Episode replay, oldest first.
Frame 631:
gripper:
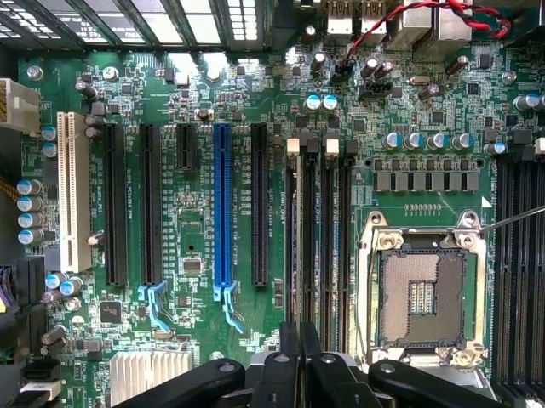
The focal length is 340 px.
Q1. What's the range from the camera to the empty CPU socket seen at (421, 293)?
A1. 19.7 cm

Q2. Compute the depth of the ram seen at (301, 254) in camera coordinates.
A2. 19.4 cm

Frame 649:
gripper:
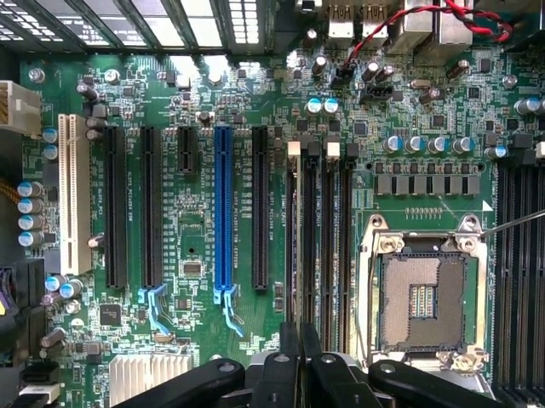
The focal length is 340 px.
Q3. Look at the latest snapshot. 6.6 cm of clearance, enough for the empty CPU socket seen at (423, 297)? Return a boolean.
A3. true

